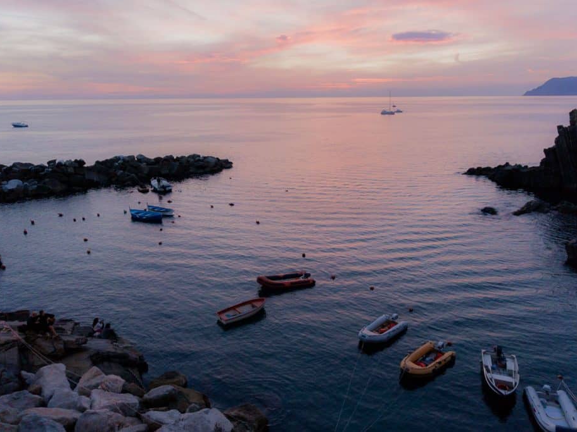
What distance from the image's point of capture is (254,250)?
62.5m

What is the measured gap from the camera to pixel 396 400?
107 ft

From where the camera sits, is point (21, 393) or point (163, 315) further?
point (163, 315)

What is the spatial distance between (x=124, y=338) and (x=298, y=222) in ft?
130

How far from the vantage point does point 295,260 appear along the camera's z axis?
58.7 meters

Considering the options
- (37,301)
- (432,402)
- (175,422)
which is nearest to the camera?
(175,422)

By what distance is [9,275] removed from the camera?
5617 cm

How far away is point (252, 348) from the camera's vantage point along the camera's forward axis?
3946 cm

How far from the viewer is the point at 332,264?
186 feet

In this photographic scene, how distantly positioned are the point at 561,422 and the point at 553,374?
677cm

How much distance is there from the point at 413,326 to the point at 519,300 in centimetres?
1317

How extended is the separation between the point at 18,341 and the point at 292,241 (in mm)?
40570

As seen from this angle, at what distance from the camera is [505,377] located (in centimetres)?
3258

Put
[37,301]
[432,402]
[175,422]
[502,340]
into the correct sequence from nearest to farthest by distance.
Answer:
[175,422] < [432,402] < [502,340] < [37,301]

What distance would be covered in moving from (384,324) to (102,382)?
79.4 ft

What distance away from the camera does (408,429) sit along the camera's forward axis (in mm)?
29460

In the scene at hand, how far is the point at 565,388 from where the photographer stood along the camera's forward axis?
107ft

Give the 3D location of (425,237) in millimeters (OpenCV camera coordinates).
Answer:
(20217, 3195, 65425)

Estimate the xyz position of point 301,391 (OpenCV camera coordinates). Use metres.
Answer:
(0.95, 13.14, 33.33)

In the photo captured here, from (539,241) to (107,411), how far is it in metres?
62.2

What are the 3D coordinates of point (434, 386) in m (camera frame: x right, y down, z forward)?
(11.16, 13.01, 33.91)

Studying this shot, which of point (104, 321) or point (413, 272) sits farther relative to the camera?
point (413, 272)
